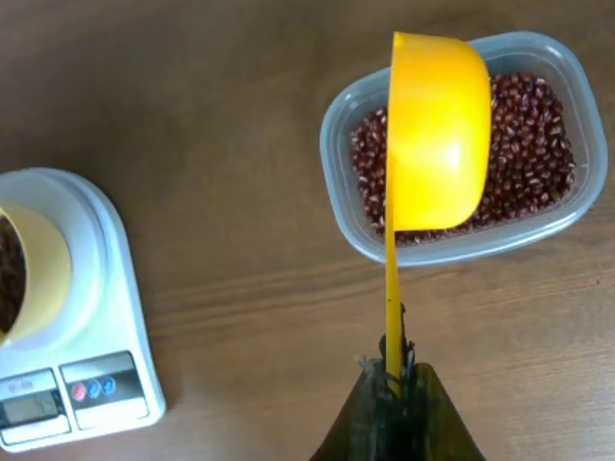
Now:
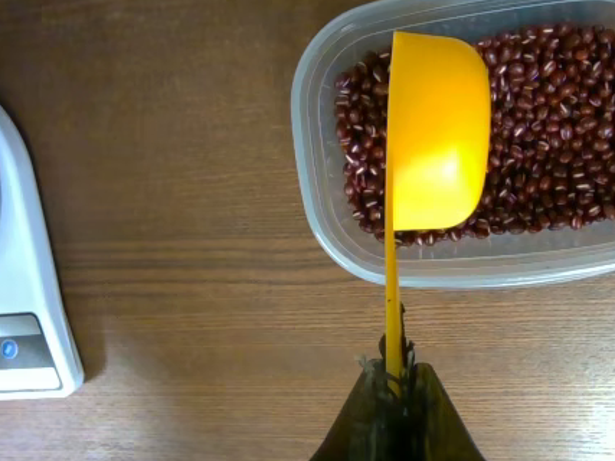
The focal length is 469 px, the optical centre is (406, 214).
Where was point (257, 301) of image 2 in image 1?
[303, 320]
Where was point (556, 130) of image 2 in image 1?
[508, 146]
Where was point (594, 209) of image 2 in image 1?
[544, 196]
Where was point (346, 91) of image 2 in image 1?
[356, 139]
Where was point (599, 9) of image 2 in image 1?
[519, 60]
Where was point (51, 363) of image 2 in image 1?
[141, 394]
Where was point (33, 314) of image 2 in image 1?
[129, 352]
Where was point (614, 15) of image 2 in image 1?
[529, 63]
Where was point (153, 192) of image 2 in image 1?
[218, 244]
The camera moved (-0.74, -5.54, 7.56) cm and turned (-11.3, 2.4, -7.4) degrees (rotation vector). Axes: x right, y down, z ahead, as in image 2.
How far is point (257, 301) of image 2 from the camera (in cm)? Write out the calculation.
Same point in image 1: (303, 320)
Lens distortion: small
With the camera's turn undone = (303, 320) rotated by (11.3, -2.4, 7.4) degrees = (278, 211)
Shift in y = 211 − 301 = -90 px
Pixels from centre = 211 − 214 = -3 px
Depth = (focal length × move down − pixels from centre × move ahead) ÷ shift = (469 × (-5.54) − (-3) × 7.56) ÷ (-90) = (-2598.26 − (-22.68)) ÷ (-90) = -2575.58 ÷ (-90) = 28.6 cm
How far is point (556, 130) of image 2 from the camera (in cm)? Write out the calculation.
Same point in image 1: (508, 146)
Lens distortion: small
With the camera's turn undone = (508, 146) rotated by (11.3, -2.4, 7.4) degrees = (506, 62)
Shift in y = 62 − 130 = -68 px
Pixels from centre = 62 − 214 = -152 px
Depth = (focal length × move down − pixels from centre × move ahead) ÷ shift = (469 × (-5.54) − (-152) × 7.56) ÷ (-68) = (-2598.26 − (-1149.12)) ÷ (-68) = -1449.14 ÷ (-68) = 21.3 cm
